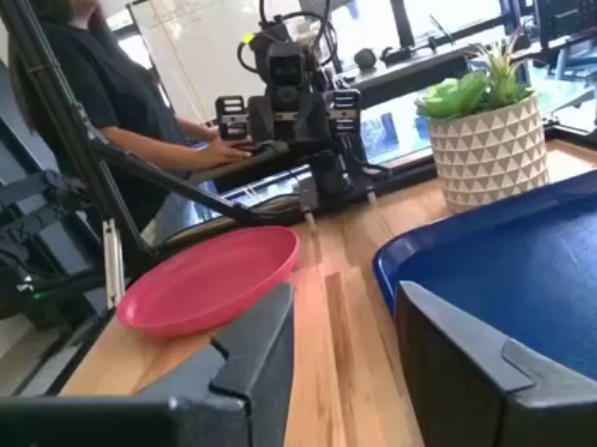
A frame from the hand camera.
What's the camera depth reading for pixel (441, 333)?
Options: 3.1 inches | 1.6 inches
3.1 inches
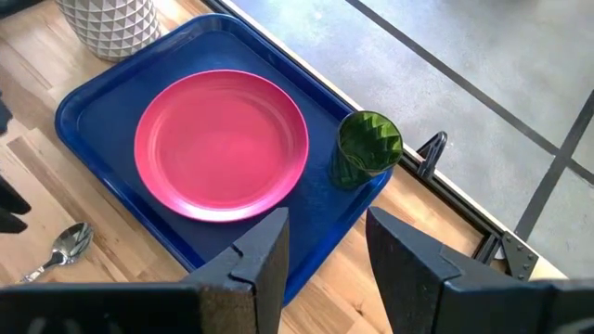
What's the camera depth reading for pixel (326, 70)?
Options: 232.0 inches | 100.6 inches | 66.2 inches | 152.8 inches
66.2 inches
